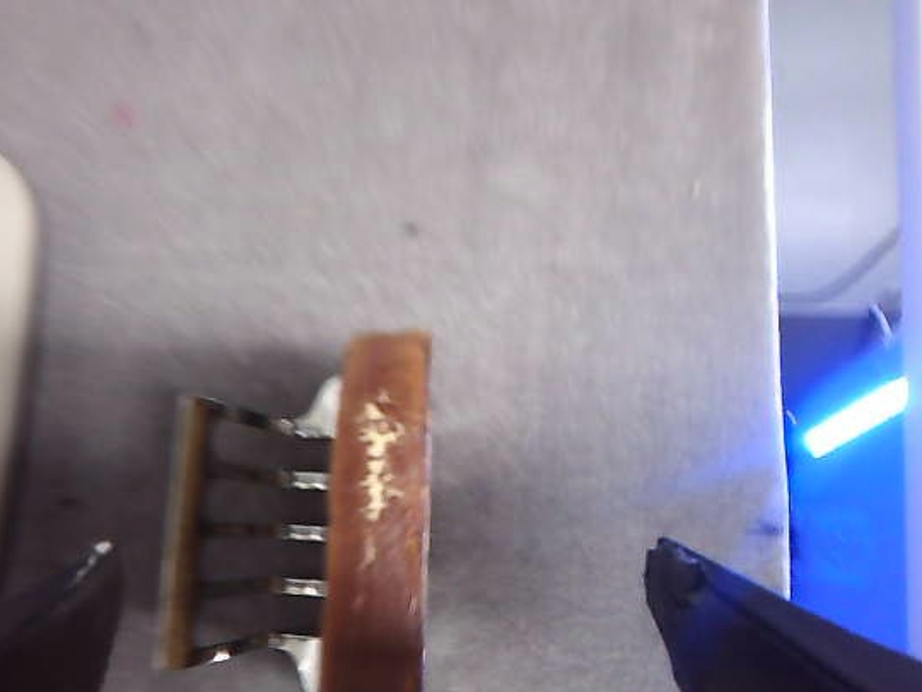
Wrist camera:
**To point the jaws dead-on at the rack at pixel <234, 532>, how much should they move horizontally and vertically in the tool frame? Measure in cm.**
5.8 left, then 7.2 down

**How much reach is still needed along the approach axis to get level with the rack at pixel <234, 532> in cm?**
14.0

